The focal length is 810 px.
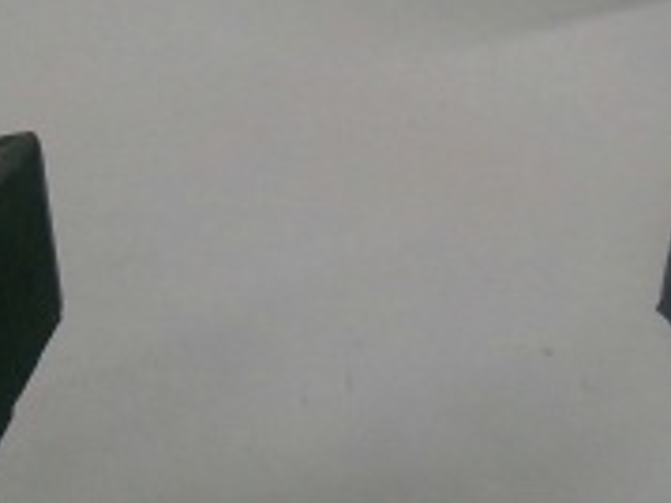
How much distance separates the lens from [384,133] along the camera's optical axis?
21.7cm

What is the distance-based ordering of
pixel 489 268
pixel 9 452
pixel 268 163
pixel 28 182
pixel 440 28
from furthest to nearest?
pixel 440 28 > pixel 268 163 > pixel 489 268 > pixel 9 452 > pixel 28 182

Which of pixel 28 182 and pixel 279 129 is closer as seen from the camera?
pixel 28 182

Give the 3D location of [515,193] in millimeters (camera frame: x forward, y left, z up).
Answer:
(202, -44, 15)

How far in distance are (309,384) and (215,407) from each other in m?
0.019

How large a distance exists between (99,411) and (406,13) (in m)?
0.167

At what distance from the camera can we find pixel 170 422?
152 millimetres

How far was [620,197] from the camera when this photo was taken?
0.666ft

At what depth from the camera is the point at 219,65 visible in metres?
0.238

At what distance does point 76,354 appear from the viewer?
0.162 meters

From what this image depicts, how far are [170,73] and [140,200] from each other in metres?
0.056

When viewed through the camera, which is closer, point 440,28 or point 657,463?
point 657,463

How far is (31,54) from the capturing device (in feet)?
0.780

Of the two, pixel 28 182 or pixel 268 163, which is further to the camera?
pixel 268 163

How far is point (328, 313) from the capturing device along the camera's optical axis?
6.80 inches

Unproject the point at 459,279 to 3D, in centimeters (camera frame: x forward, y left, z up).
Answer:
(18.1, -2.7, -0.6)

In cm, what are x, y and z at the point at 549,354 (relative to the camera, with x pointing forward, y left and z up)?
(16.8, -4.4, -2.1)

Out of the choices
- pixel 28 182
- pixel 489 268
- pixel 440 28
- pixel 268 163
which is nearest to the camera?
pixel 28 182

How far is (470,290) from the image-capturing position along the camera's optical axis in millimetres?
179

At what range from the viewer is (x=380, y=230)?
0.627ft

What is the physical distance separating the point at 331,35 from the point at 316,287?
0.105m

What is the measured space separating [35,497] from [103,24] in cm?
16.0

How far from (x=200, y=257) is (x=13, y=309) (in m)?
0.095
